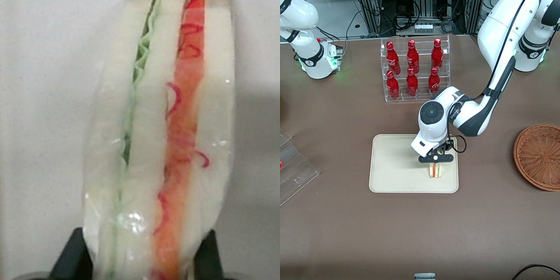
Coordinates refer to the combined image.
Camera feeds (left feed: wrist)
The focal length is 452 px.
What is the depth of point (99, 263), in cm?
13.4
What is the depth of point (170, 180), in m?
0.142
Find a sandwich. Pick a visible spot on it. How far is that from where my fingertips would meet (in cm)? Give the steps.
Where the fingertips would meet: pixel (146, 251), depth ~ 16.3 cm
Sandwich: pixel (159, 159), depth ~ 14.5 cm
Ahead = object depth - fingertip depth = 14.5 - 16.3 = -1.8 cm
Right of the fingertips ~ 0.6 cm
Down from the fingertips ~ -3.6 cm
Total distance = sqrt(ahead**2 + right**2 + down**2) = sqrt((-1.8)**2 + 0.6**2 + (-3.6)**2) = 4.1 cm
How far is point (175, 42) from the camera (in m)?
0.170
